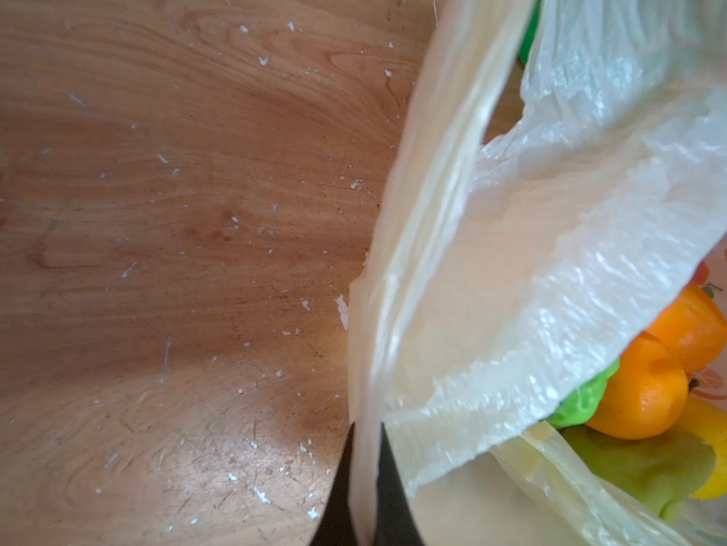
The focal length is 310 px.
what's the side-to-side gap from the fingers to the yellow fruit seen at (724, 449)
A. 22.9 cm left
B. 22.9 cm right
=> B
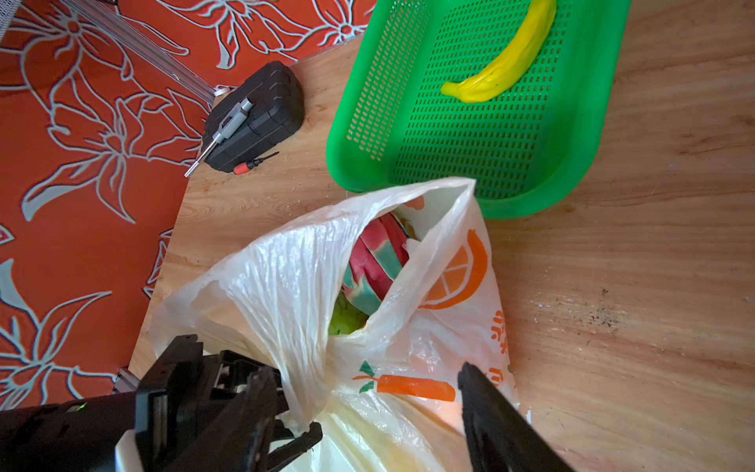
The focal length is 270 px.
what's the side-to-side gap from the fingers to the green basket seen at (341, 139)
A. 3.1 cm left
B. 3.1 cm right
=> A
